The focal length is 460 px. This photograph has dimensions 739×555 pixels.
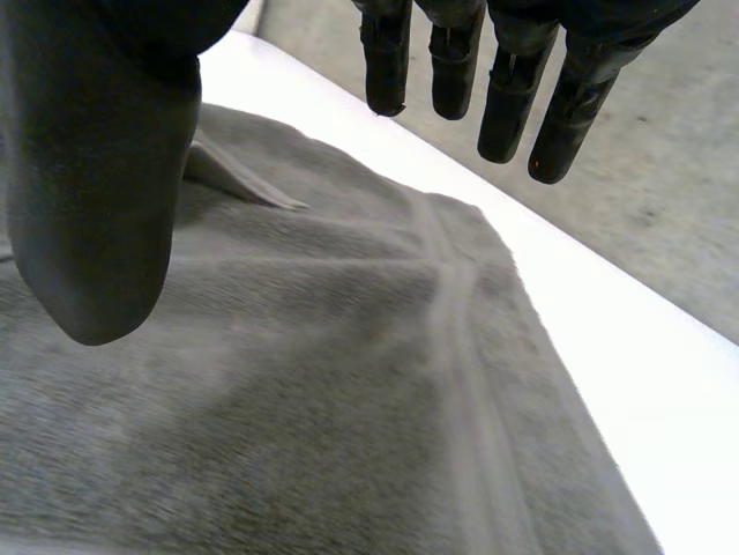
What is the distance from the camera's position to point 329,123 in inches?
23.72

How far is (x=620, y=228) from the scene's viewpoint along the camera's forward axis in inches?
23.52

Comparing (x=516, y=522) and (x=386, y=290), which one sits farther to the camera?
(x=386, y=290)

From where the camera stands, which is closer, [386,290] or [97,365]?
[97,365]

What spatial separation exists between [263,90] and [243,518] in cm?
57.9

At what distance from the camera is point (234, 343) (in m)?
0.210

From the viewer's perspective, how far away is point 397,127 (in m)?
0.739

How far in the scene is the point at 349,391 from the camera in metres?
0.214

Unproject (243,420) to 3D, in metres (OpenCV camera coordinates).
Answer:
(-0.049, 0.059, 0.182)

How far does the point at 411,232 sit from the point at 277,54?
24.97 inches

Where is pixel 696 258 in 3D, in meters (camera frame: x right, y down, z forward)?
(0.407, -0.019, 0.554)

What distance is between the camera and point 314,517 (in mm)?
165

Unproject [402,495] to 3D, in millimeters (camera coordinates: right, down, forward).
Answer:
(15, 90, 185)

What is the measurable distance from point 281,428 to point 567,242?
52.4 centimetres

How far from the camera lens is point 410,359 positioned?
0.247 metres

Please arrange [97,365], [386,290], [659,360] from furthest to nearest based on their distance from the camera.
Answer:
[659,360] > [386,290] > [97,365]

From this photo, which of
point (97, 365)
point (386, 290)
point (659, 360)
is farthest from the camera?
point (659, 360)

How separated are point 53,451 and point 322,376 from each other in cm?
10.6

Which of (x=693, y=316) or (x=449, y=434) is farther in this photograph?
(x=693, y=316)

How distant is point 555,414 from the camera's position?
0.260m

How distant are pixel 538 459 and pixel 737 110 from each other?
1.673ft

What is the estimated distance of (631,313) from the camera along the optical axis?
0.483 metres

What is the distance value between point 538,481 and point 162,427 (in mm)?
171
